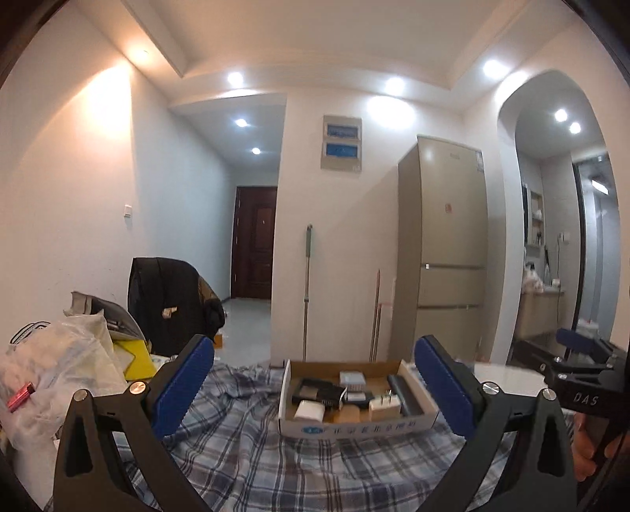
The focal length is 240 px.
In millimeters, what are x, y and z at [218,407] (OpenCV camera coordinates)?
(-149, 219, 306)

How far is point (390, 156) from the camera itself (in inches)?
69.02

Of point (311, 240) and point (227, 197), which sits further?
point (227, 197)

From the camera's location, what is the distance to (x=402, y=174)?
1.63 m

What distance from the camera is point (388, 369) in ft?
1.50

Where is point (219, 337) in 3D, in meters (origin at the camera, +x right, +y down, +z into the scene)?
(-0.932, 0.700, 2.162)

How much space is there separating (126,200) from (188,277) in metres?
0.97

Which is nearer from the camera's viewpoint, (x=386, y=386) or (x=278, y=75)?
(x=386, y=386)

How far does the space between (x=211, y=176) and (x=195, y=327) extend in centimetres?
264.0

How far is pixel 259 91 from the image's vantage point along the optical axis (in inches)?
68.27

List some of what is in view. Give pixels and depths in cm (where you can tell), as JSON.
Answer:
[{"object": "long black block", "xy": [403, 394]}, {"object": "plaid cloth", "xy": [255, 452], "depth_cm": 24.0}, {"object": "shallow cardboard box", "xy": [356, 423], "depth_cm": 27.5}]

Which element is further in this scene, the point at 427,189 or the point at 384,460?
the point at 427,189

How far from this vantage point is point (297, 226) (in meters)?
1.78

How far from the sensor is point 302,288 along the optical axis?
1790 mm

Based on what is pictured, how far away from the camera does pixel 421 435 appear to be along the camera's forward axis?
0.27 meters

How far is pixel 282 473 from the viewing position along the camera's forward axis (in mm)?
208

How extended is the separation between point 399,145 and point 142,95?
2283 mm

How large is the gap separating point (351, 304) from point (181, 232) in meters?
2.10
